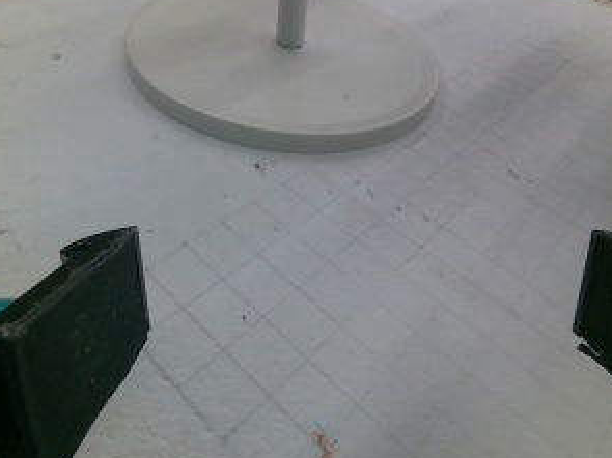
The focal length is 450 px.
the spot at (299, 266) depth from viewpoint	0.19 m
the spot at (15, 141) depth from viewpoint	0.22 m
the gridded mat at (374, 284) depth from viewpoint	0.19 m
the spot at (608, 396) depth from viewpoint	0.17 m
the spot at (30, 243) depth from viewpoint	0.18 m
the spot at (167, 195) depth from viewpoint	0.21 m
